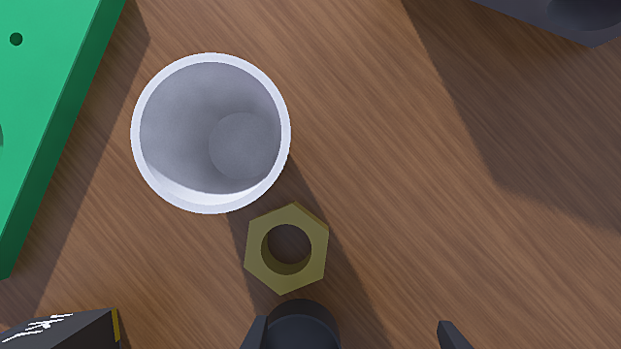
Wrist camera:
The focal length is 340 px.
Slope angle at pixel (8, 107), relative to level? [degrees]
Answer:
0
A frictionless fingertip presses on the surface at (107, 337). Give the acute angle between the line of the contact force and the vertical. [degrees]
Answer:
90
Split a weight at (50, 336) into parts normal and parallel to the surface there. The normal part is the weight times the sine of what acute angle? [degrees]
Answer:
0
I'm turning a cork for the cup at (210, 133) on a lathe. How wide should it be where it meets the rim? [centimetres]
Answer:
4.4
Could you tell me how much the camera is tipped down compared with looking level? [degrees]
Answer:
88
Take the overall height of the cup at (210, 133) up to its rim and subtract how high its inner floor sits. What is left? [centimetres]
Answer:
4.3
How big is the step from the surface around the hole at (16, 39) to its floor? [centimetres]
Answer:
0.4
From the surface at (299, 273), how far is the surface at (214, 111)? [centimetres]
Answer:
7.4
